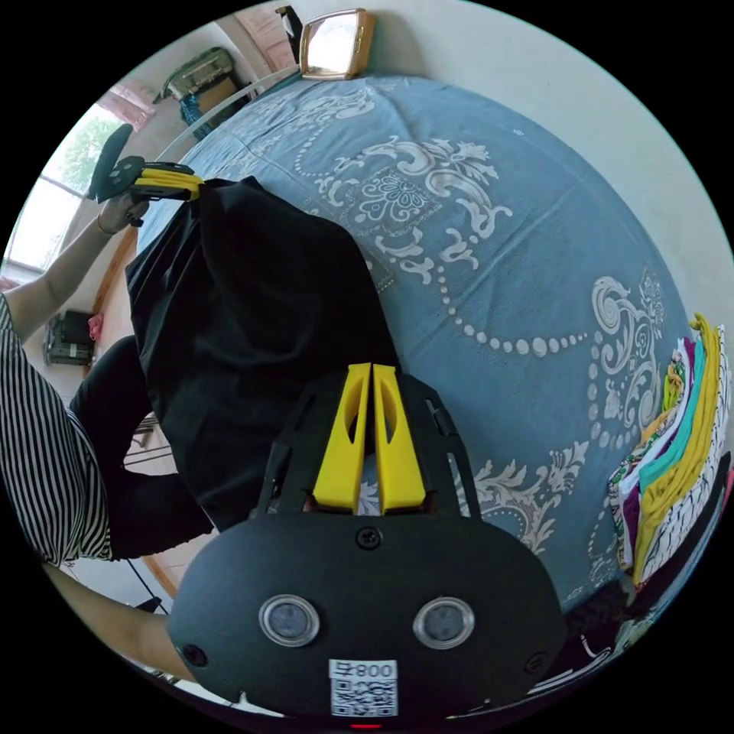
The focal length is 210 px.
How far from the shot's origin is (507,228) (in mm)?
222

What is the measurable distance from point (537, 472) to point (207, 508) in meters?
0.46

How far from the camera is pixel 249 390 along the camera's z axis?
25.1cm

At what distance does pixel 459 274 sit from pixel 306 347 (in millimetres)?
203

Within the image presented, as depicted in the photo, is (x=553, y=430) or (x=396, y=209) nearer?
(x=553, y=430)

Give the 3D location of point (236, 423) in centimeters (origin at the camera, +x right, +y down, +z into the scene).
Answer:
(-17.6, 6.9, 24.8)

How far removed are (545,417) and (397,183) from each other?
1.273 feet

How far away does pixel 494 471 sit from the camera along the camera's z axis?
0.689ft

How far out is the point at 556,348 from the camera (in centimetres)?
20.6

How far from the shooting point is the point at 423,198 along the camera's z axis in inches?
9.72

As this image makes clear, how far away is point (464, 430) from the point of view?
222 mm

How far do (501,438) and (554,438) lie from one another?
3.14 inches

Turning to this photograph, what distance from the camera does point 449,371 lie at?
0.757ft

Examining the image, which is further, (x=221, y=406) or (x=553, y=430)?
(x=221, y=406)

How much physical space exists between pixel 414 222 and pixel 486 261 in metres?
0.11

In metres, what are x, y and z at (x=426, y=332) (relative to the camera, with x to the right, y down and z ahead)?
(0.066, -0.045, 0.238)

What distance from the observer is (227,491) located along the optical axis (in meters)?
0.23

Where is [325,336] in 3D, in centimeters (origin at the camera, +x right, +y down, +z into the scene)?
(-5.0, -4.1, 23.8)

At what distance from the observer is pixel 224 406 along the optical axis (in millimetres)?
254

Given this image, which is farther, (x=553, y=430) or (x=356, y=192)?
(x=356, y=192)

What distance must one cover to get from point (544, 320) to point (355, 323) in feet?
0.78
